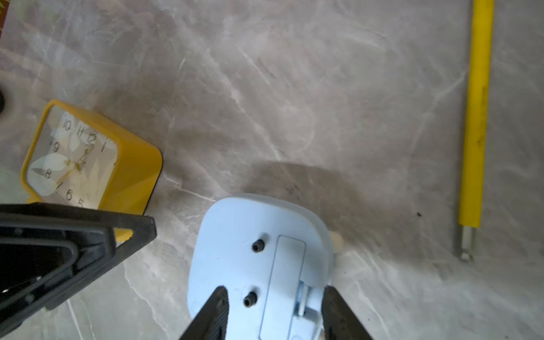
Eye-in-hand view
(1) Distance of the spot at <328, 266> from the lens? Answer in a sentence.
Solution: The spot at <328, 266> sits about 0.117m away.
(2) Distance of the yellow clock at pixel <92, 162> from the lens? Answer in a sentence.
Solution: The yellow clock at pixel <92, 162> sits about 0.215m away.
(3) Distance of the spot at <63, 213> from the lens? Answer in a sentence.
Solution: The spot at <63, 213> sits about 0.143m away.
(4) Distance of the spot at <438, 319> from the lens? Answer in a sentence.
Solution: The spot at <438, 319> sits about 0.125m away.
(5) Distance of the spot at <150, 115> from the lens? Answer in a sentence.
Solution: The spot at <150, 115> sits about 0.238m away.
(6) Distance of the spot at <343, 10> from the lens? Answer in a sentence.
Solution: The spot at <343, 10> sits about 0.175m away.
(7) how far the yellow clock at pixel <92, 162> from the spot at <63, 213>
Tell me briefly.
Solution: roughly 0.089m
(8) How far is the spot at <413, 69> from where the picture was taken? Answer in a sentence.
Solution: I'd say 0.150m.
